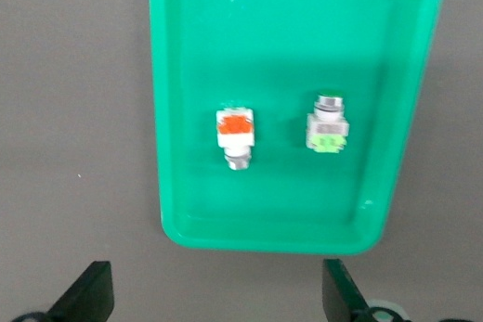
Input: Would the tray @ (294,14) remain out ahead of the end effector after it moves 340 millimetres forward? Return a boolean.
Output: False
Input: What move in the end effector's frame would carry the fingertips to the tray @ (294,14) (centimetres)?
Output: 6.3 centimetres right, 17.7 centimetres up, 20.7 centimetres forward
